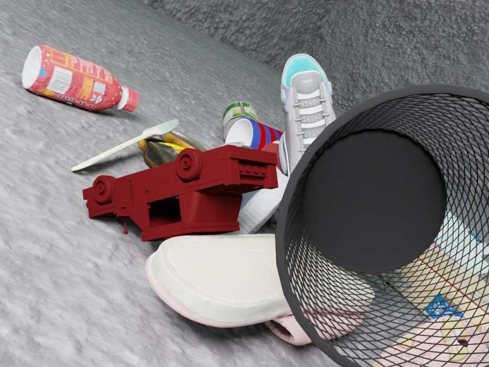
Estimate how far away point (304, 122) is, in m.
0.579
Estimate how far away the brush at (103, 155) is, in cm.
60.6
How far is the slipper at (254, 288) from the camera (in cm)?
45.2
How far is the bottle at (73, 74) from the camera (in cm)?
68.6
